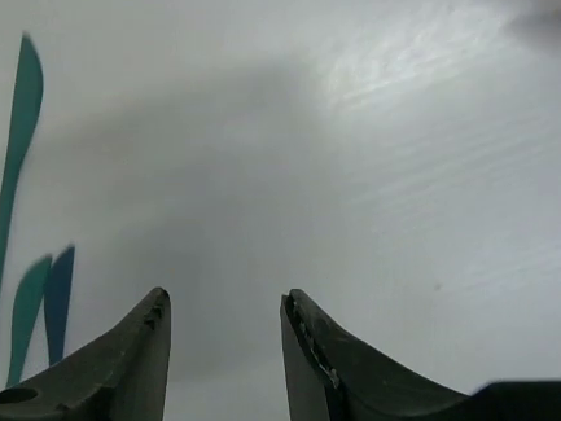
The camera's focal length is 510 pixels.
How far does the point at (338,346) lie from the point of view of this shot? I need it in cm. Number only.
9.9

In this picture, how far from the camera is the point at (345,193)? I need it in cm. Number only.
25.5

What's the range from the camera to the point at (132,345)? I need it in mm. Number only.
96

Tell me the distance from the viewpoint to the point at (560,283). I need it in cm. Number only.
26.4

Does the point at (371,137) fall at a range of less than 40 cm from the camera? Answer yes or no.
yes

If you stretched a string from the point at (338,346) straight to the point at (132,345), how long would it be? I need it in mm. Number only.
40

